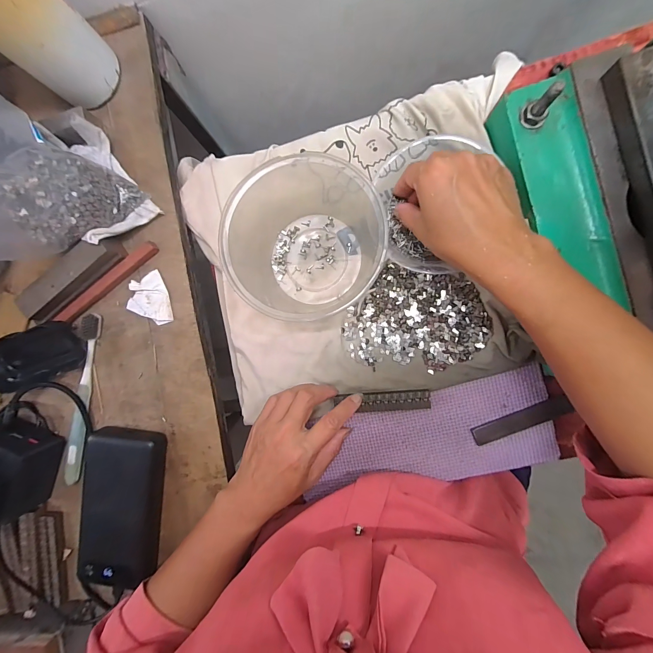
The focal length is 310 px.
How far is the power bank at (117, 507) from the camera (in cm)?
31.4
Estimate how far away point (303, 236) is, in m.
0.265
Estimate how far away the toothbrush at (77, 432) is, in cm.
32.5
